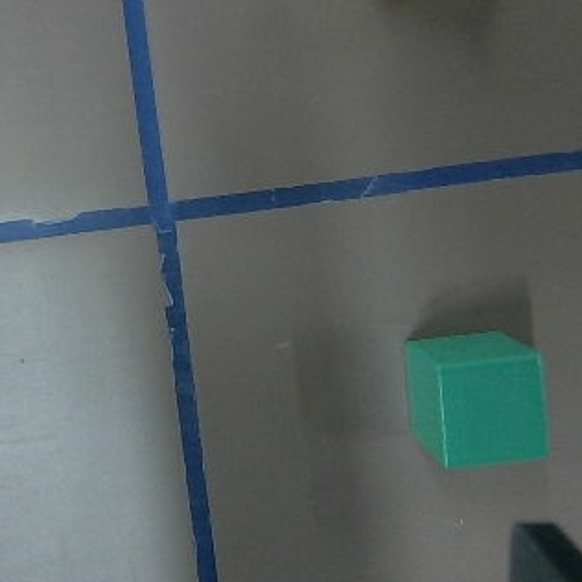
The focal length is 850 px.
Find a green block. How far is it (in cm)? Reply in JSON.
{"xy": [476, 385], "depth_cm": 38.8}
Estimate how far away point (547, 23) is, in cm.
42.1
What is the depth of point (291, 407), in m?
0.438
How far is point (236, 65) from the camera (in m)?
0.418
